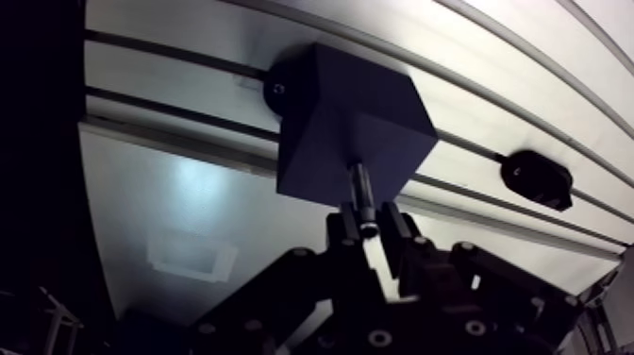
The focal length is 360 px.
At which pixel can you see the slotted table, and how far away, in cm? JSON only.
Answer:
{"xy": [179, 79], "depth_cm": 24.4}

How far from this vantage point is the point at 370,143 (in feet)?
0.645

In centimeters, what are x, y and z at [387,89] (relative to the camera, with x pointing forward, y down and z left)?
(21.4, -5.6, -5.2)

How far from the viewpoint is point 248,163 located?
0.965 feet

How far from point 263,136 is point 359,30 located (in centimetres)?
11.4

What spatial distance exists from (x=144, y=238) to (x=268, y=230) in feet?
0.458

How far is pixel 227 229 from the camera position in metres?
0.352

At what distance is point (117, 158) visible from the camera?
0.280 m

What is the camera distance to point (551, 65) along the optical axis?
0.764 feet

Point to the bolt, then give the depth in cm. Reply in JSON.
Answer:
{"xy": [361, 189], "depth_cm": 18.9}

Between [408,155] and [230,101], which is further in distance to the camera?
[230,101]

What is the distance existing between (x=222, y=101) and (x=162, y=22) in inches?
2.94

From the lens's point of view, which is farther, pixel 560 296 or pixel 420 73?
pixel 420 73

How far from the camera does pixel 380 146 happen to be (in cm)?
19.9

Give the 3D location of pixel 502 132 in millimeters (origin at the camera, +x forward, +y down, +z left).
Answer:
(276, -42, -171)

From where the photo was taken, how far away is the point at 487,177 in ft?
1.030

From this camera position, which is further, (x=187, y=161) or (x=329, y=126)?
(x=187, y=161)

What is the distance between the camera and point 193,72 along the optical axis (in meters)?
0.240

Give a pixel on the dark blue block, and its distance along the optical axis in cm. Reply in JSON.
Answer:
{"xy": [354, 108], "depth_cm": 18.5}

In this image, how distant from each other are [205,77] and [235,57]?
0.093 ft
